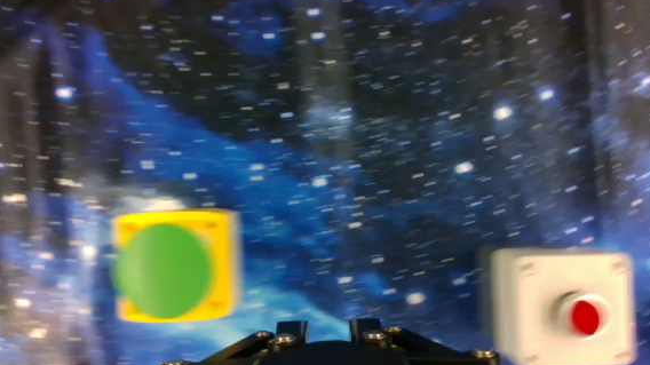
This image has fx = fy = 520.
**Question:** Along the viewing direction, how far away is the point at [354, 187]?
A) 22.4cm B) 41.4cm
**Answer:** B) 41.4cm

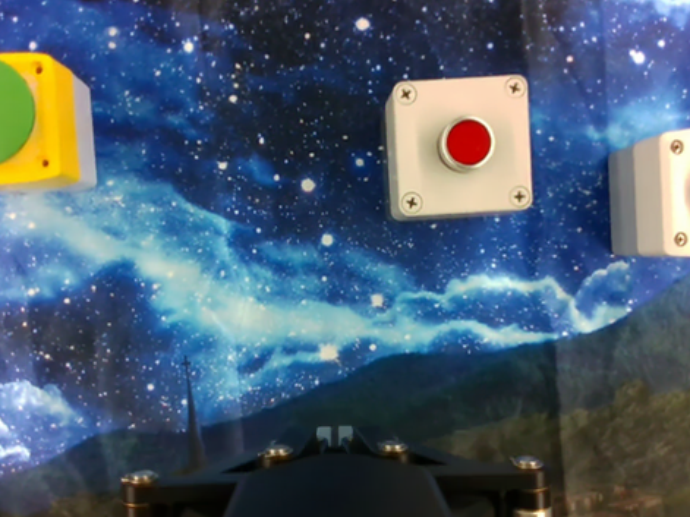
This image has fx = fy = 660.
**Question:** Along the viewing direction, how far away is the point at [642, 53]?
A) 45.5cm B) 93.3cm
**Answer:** A) 45.5cm

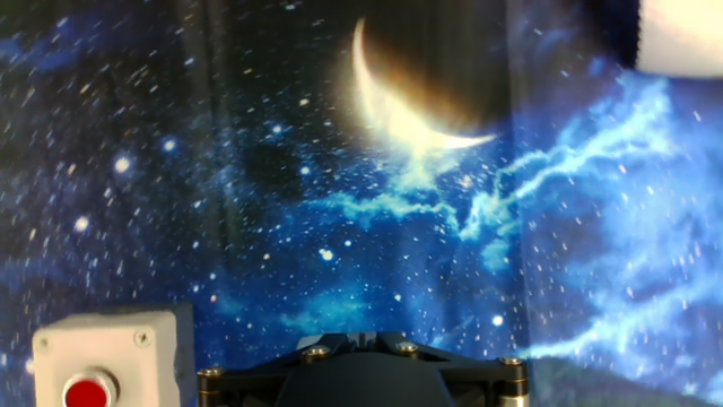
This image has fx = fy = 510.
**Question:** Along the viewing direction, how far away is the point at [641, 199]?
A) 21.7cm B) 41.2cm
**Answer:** B) 41.2cm

